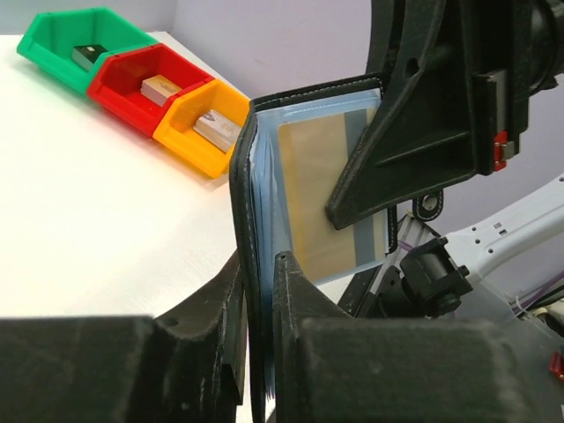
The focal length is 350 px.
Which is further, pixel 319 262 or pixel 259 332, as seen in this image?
pixel 319 262

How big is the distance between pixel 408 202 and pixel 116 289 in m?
0.653

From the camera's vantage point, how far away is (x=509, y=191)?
2.206 ft

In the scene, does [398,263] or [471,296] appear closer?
[398,263]

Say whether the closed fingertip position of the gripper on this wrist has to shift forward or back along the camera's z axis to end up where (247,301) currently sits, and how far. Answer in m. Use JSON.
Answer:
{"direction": "back", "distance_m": 0.062}

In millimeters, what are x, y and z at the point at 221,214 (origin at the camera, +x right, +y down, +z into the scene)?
(-95, -2, 526)

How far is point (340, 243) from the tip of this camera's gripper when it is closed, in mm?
52

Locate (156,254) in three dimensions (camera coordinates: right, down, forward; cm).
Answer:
(-16.0, 4.8, 43.0)

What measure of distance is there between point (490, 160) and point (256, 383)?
0.149 metres

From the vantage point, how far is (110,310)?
0.361m

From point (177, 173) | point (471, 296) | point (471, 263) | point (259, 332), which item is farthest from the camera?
point (471, 296)

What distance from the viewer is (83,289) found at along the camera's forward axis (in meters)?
0.362

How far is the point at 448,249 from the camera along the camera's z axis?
0.446 metres

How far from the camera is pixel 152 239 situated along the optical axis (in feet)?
1.449

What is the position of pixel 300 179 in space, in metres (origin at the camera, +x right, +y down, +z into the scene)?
(0.008, -0.017, 0.166)

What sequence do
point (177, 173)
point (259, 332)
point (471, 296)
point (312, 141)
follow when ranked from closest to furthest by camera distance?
1. point (259, 332)
2. point (312, 141)
3. point (177, 173)
4. point (471, 296)

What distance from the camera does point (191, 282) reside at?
0.426 meters

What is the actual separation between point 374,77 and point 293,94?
0.045 m

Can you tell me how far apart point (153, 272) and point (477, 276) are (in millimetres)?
396

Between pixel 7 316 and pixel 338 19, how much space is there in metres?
0.708

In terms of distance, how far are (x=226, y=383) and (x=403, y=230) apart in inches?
28.13

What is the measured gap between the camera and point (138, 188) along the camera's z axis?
1.595 feet

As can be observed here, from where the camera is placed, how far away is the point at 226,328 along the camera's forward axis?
68 mm

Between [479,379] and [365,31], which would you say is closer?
[479,379]

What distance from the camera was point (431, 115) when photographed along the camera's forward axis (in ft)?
0.564

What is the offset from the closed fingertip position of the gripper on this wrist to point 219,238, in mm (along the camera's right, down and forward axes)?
(-85, 14, 343)

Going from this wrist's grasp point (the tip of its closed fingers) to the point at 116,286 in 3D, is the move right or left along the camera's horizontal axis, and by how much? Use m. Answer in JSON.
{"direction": "left", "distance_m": 0.180}
